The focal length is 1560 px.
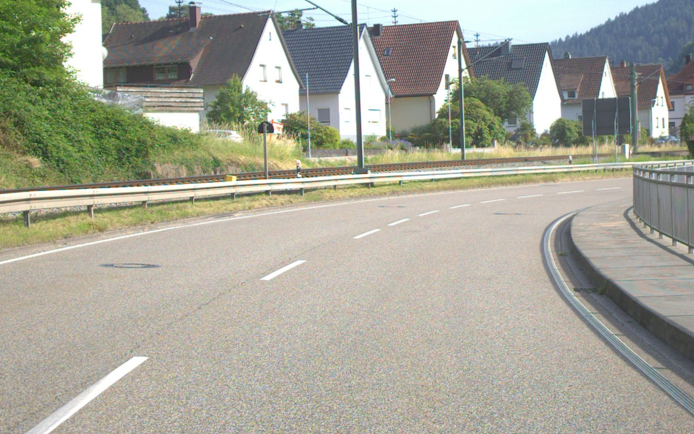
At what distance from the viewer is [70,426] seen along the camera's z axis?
8875 mm

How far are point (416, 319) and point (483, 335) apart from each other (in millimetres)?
1415

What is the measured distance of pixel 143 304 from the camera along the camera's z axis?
16.1 metres

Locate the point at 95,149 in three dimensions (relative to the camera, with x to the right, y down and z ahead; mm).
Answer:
(-8222, -2179, 50904)

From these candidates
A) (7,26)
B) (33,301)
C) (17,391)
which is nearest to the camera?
(17,391)

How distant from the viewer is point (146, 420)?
9.10 meters

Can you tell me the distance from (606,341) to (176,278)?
7234mm

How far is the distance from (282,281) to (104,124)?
3589 cm

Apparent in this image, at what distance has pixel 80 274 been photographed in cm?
1976

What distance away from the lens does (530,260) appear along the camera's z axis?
79.3 feet

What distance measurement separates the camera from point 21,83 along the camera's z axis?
5086 centimetres

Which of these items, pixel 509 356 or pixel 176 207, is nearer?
pixel 509 356

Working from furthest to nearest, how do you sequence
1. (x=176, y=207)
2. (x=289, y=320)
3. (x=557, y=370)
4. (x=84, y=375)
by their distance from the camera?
(x=176, y=207) → (x=289, y=320) → (x=557, y=370) → (x=84, y=375)

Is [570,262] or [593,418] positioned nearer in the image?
[593,418]

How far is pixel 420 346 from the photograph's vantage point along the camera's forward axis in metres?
13.0

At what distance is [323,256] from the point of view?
24115 mm

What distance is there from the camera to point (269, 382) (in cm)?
1075

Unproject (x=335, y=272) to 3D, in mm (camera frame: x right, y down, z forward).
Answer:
(-161, 743, 21179)

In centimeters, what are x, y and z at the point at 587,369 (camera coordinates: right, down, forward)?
(181, 114, 1173)

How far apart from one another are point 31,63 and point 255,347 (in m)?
40.9

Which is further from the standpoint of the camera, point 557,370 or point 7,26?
point 7,26

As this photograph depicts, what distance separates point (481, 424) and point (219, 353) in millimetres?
3591

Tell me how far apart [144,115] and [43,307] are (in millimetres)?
40964
